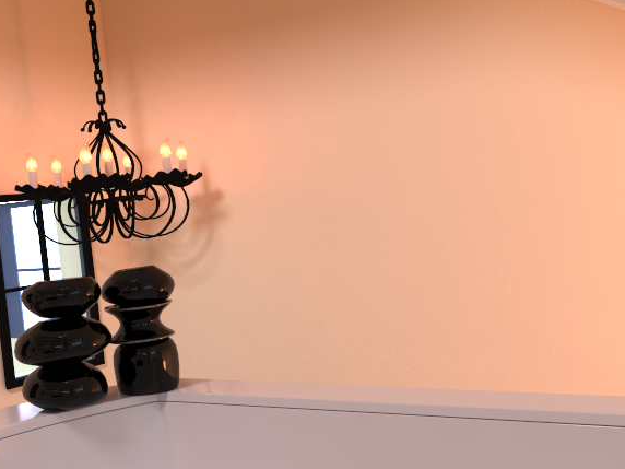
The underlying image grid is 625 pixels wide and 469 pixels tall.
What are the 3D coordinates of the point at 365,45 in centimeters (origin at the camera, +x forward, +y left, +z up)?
(305, -16, 59)

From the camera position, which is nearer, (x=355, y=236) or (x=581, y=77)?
(x=581, y=77)

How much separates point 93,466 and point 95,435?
0.05 meters

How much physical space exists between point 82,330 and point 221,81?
6.57ft

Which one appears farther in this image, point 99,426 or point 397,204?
point 397,204

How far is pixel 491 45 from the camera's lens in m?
2.84

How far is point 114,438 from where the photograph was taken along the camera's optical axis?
59.8 inches

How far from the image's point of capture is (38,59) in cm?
332

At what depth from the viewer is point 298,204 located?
3221mm

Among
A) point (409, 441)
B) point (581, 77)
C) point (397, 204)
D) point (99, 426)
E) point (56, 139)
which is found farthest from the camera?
point (56, 139)

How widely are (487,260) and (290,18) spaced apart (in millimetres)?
1024

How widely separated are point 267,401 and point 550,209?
1549 millimetres

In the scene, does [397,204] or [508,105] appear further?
[397,204]

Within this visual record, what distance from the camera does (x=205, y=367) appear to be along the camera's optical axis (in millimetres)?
3503

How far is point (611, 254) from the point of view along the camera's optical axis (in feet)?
8.91

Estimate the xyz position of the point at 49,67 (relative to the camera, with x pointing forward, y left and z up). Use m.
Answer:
(3.37, 0.93, 0.59)

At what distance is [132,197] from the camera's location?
3.00 meters

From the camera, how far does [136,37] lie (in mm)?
3533

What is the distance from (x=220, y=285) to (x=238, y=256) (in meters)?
0.14

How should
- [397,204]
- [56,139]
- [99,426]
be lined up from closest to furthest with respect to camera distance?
[99,426]
[397,204]
[56,139]

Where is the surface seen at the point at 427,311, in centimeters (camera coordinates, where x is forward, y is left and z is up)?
(302, -35, -23)

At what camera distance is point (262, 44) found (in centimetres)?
325

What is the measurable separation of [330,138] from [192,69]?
62cm
